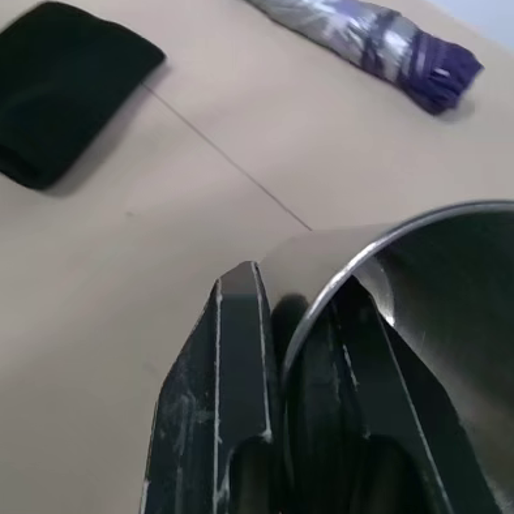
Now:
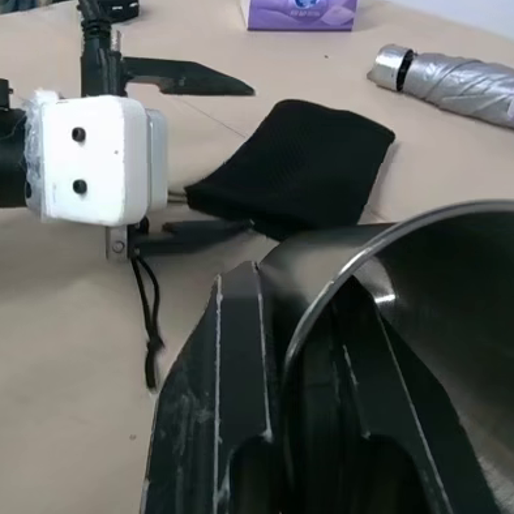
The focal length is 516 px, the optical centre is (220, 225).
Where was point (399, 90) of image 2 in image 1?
out of view
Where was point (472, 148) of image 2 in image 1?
[287, 60]
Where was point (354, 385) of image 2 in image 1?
on the gripper
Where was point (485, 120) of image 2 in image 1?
[307, 36]
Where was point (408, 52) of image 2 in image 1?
out of view
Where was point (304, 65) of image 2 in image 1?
out of view
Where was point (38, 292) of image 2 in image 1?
out of view
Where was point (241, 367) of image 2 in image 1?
on the gripper
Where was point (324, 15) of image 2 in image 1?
out of view
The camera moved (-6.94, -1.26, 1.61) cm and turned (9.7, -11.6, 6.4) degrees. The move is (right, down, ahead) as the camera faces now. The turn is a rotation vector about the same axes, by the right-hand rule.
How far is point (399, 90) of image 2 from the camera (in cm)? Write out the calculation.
Match in image 1: out of view, so can't triangulate
Estimated depth: about 46.1 cm
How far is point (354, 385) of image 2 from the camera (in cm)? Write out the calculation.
Match in image 1: it moves with the camera, so can't triangulate
Estimated depth: about 6.1 cm
